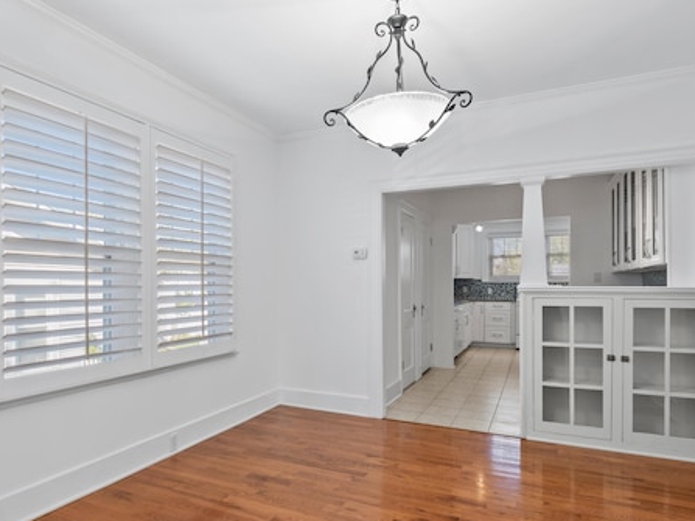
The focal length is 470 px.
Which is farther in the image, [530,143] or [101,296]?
[530,143]

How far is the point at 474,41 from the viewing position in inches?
120

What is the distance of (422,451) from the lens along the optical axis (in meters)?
3.45

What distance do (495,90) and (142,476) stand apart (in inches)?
147

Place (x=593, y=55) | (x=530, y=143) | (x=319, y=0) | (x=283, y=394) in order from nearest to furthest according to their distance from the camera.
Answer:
(x=319, y=0) < (x=593, y=55) < (x=530, y=143) < (x=283, y=394)

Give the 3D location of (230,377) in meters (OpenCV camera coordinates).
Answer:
(-1.01, 1.00, 3.94)

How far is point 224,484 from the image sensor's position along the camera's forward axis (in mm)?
2796

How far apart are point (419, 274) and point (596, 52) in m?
3.24

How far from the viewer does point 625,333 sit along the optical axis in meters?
3.59

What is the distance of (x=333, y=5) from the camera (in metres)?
2.58

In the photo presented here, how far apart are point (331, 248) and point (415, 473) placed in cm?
217

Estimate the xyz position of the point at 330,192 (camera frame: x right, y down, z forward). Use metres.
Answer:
(-0.18, -0.64, 4.53)

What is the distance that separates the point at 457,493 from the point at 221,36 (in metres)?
3.05

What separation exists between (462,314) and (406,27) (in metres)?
6.04

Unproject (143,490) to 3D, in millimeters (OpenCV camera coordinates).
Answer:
(-1219, 1376, 2673)

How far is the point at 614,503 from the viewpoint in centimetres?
272

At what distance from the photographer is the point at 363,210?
4.41 m

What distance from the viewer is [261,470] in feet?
9.93

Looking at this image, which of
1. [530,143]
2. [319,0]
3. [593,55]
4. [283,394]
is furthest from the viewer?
[283,394]

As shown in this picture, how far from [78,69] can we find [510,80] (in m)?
2.90

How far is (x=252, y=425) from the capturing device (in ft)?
13.0
